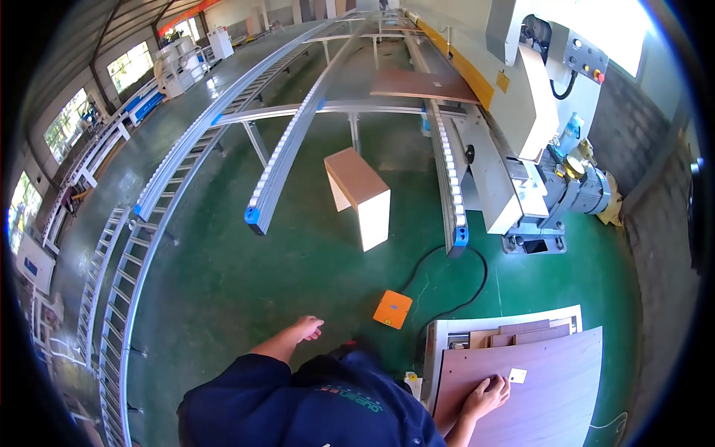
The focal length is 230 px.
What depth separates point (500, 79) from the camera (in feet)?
2.40

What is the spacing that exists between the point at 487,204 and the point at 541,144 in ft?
1.33

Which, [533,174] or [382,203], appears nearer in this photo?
[533,174]

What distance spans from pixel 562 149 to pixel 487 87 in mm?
518

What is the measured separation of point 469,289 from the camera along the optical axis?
144.0 centimetres

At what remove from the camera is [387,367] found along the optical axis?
1174 millimetres

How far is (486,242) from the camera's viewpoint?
1594 mm

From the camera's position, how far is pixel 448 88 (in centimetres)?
110.6

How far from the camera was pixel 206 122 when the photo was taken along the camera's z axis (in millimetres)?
1325

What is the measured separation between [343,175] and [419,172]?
36.57 inches

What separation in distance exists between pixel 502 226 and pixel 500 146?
1.186 ft

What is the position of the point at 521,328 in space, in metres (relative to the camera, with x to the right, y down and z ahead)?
(0.533, 0.365, 0.539)

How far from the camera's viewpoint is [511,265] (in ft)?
4.92

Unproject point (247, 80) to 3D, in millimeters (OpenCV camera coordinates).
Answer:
(-1057, -1293, 1694)

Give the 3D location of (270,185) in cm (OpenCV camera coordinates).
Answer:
(-32.6, -11.7, 80.0)

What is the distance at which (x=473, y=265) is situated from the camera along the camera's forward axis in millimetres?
1542

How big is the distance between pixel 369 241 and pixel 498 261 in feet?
3.43

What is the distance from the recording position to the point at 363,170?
4.369 ft

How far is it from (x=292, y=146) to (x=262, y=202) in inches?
13.20
